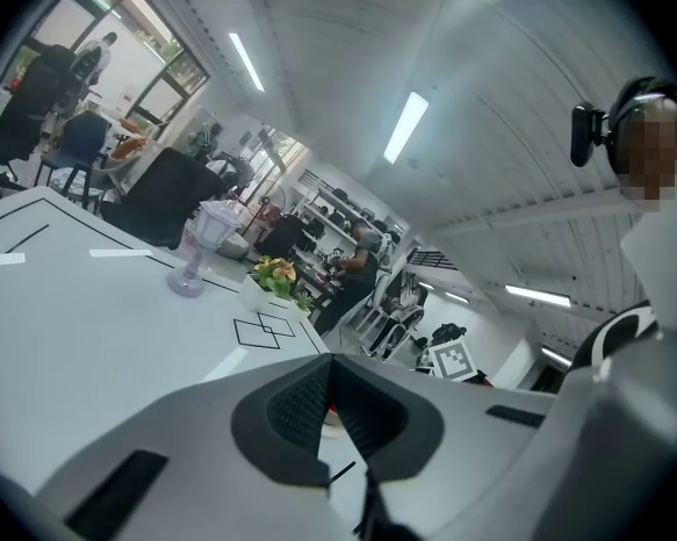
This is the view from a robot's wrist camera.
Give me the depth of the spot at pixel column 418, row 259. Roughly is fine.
about 498 cm
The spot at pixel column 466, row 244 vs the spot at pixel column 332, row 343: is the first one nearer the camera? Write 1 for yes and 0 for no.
0
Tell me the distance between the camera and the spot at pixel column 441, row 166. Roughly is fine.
about 197 cm
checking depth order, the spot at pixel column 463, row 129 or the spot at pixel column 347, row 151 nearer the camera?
the spot at pixel column 463, row 129
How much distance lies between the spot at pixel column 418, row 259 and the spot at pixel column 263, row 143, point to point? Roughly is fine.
about 549 cm
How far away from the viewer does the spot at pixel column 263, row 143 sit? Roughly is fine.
about 389 cm
